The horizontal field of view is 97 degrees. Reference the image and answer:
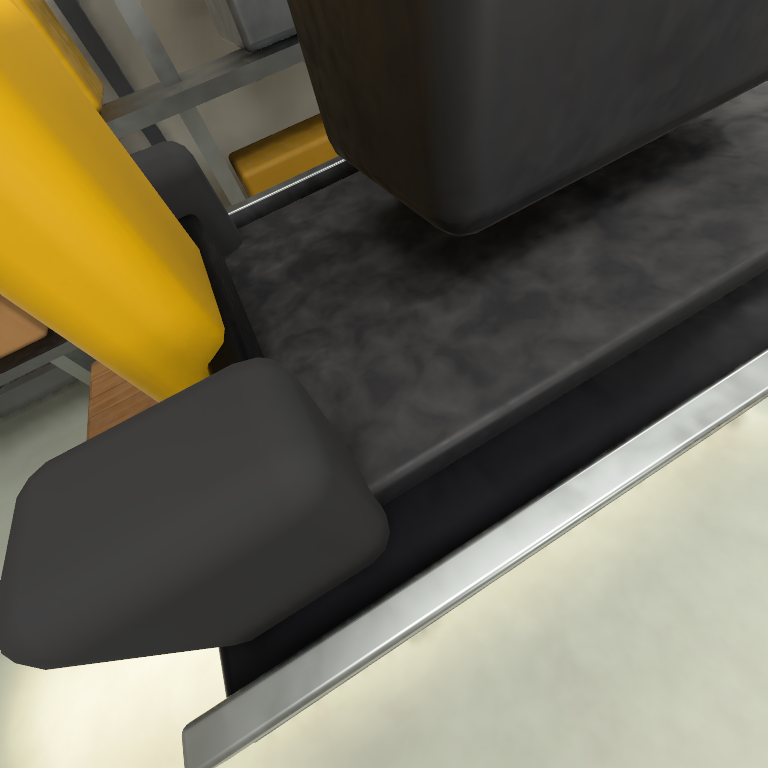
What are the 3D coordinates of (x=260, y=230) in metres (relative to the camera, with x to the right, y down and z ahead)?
(-0.222, -0.275, 0.605)

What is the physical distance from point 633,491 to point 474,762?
0.836 meters

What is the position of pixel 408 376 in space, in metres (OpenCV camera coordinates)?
(0.026, -0.008, 0.360)

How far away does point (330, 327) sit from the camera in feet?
1.401

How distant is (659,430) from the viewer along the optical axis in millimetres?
278

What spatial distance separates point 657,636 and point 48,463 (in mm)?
1262

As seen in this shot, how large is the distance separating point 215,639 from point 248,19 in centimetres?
145.9

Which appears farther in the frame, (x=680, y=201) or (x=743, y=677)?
(x=743, y=677)

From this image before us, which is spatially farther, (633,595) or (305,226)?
(633,595)

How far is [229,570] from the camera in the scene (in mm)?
171

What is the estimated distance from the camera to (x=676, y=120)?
334 millimetres

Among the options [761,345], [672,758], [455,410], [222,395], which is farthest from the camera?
[672,758]

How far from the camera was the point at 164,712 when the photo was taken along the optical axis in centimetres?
98.1

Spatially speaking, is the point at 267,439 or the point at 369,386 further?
the point at 369,386

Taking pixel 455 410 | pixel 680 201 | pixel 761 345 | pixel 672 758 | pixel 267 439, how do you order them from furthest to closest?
pixel 672 758
pixel 680 201
pixel 761 345
pixel 455 410
pixel 267 439

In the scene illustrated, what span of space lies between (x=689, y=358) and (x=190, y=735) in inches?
21.50

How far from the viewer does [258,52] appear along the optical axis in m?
1.065

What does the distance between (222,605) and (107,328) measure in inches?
8.37

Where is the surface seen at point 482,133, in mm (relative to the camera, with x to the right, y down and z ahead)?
(73, -185, 248)

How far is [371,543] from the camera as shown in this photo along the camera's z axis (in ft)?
0.885

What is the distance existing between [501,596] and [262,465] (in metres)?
1.066

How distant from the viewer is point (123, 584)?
153mm

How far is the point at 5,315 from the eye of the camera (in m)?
1.178
